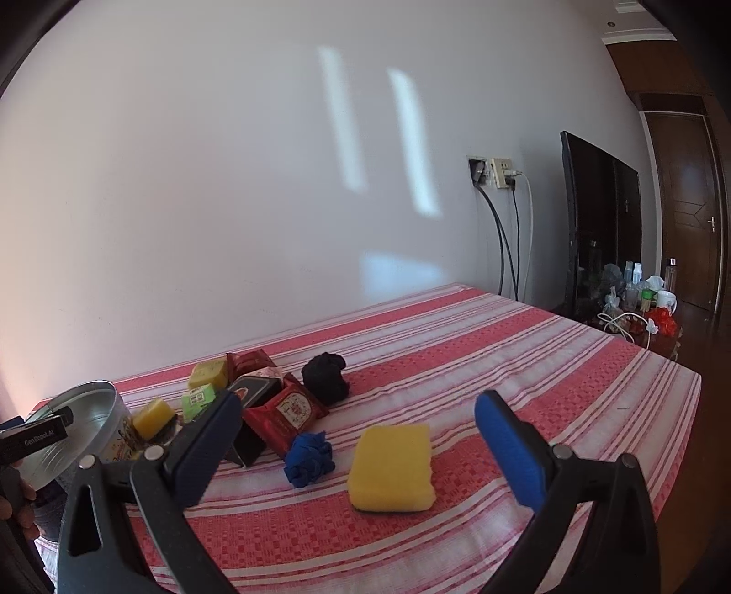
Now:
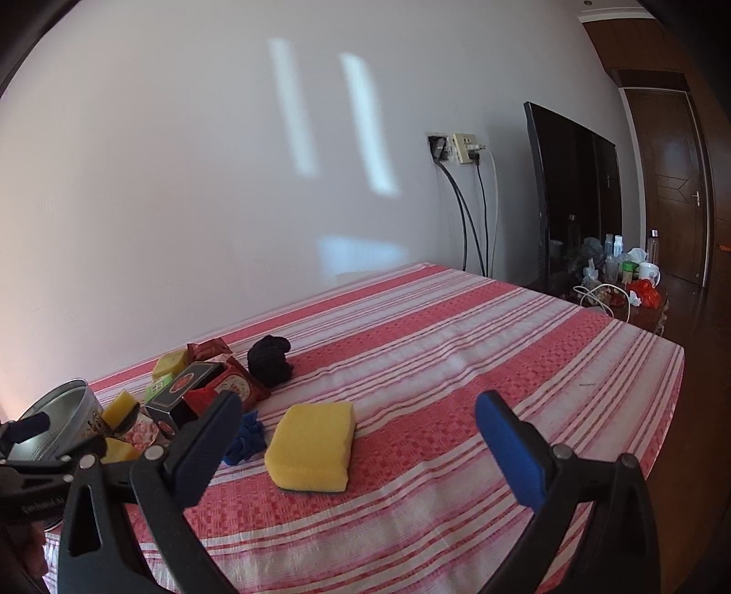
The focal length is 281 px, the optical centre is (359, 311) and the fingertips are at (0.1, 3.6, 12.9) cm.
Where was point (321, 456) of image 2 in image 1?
[406, 477]
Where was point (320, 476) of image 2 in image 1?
[405, 496]
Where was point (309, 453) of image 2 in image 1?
[396, 474]
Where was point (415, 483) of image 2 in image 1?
[491, 498]
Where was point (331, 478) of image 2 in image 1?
[418, 497]
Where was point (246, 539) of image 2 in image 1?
[323, 563]
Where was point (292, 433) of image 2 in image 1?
[373, 454]
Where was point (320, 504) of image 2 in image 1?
[400, 523]
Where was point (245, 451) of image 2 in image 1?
[316, 473]
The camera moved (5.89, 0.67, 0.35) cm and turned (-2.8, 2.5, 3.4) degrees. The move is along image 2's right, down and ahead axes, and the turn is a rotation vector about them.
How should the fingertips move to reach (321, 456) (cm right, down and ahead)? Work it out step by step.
Match in image 1: (406, 477)
Lens distortion: too large to triangulate
Depth ≈ 17.0 cm
Right of the camera ≈ -2.5 cm
Down from the camera ≈ 9.8 cm
Offset = (right, down, depth) − fingertips = (-2.5, 9.8, 17.0) − (0.1, 3.6, 12.9) = (-2.6, 6.2, 4.1) cm
Between the fingers? no
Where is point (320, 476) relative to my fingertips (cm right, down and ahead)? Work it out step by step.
Match in image 1: (405, 496)
Lens distortion: too large to triangulate
Depth ≈ 16.0 cm
Right of the camera ≈ -2.6 cm
Down from the camera ≈ 10.7 cm
Offset = (right, down, depth) − fingertips = (-2.6, 10.7, 16.0) − (0.1, 3.6, 12.9) = (-2.7, 7.1, 3.1) cm
Between the fingers? no
